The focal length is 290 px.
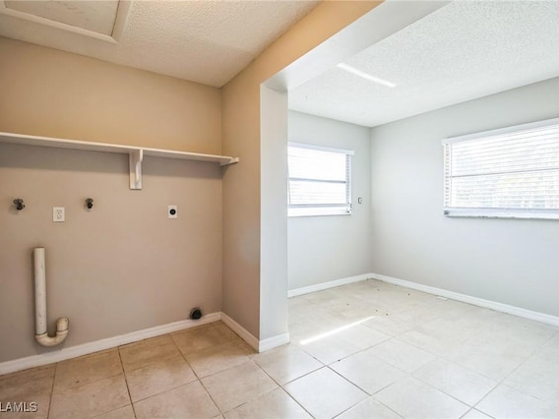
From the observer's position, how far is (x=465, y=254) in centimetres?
358

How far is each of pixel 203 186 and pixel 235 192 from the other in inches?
15.4

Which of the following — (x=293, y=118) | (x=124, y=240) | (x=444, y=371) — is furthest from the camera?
(x=293, y=118)

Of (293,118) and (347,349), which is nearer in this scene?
(347,349)

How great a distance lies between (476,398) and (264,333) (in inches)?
60.1

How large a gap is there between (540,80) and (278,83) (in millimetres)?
2768

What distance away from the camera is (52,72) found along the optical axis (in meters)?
2.28

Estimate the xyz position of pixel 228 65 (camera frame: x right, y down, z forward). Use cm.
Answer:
(-44, -126, 255)

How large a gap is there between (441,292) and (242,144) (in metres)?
3.22

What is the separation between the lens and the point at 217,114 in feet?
9.98

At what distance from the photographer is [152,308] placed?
2.69 metres

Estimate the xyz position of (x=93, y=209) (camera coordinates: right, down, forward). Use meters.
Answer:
(-1.54, 0.00, 2.43)

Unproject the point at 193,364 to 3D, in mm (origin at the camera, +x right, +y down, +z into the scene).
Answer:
(-659, 1191, 2238)

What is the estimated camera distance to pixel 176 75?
108 inches

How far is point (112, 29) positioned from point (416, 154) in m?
3.76

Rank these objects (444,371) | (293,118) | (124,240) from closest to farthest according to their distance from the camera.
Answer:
(444,371), (124,240), (293,118)

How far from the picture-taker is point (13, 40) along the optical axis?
7.04 ft

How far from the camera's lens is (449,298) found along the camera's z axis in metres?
3.69

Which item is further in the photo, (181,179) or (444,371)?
(181,179)

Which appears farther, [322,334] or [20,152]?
[322,334]

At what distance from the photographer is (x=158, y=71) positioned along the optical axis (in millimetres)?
2667

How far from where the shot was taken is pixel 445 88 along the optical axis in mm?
3123

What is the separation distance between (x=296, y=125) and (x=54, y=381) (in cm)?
345
